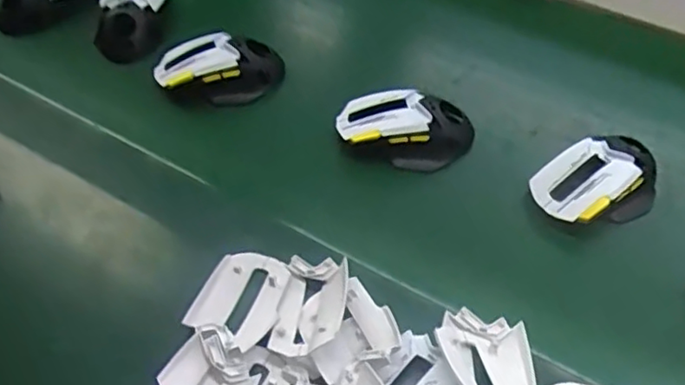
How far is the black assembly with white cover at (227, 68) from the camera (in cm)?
60.4
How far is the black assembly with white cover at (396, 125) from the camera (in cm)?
55.9
